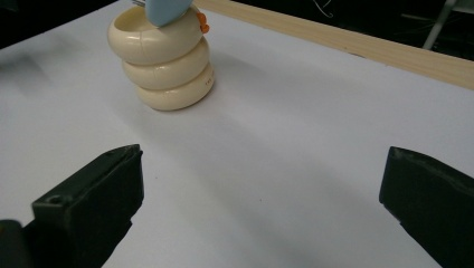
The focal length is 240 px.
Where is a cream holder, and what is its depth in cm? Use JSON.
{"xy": [163, 53], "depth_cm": 23.8}
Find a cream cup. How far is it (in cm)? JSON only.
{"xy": [147, 45], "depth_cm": 23.0}
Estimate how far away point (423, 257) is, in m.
0.166
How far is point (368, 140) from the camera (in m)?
0.235
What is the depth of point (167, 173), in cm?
24.1
